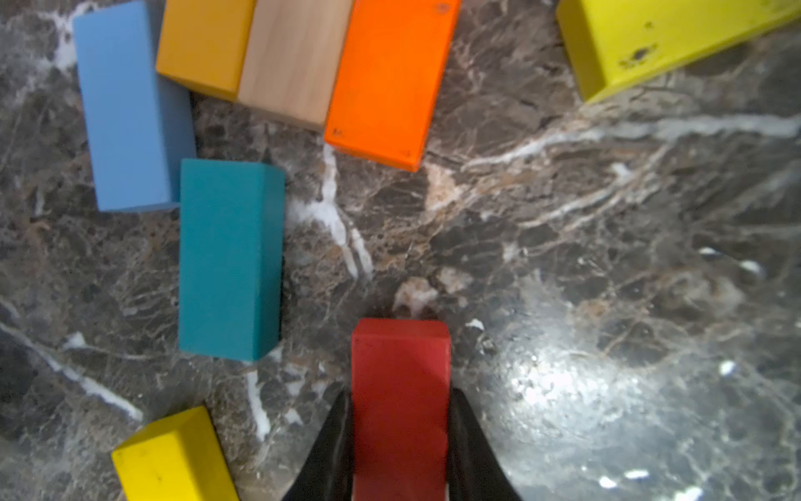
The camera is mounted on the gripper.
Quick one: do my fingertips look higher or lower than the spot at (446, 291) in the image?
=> lower
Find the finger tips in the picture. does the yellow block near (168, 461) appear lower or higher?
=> lower
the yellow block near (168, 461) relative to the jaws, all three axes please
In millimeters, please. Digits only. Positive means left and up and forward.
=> 78, -20, -7
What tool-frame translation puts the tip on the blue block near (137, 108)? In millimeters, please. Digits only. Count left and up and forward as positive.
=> 83, 83, 38
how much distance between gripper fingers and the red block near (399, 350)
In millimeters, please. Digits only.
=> 25
